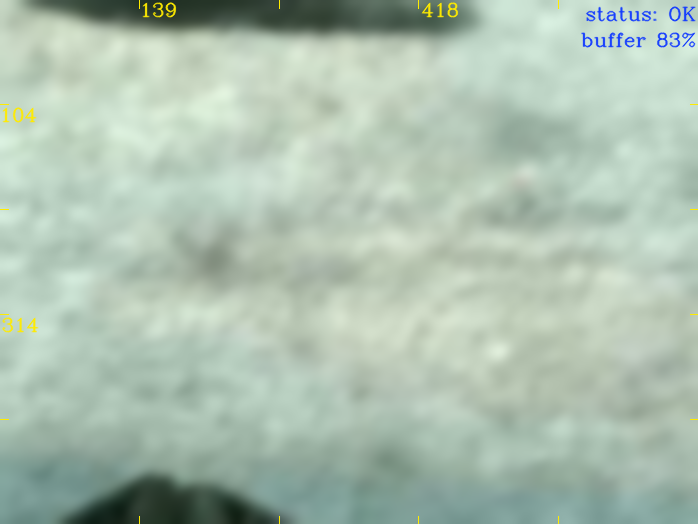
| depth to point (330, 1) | 15 cm |
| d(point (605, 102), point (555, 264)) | 2 cm |
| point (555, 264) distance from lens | 14 cm |
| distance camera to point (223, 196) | 14 cm |
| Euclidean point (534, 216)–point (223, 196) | 4 cm |
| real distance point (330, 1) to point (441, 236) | 3 cm |
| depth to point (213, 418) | 14 cm |
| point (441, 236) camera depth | 14 cm |
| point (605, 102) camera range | 14 cm |
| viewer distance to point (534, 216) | 14 cm |
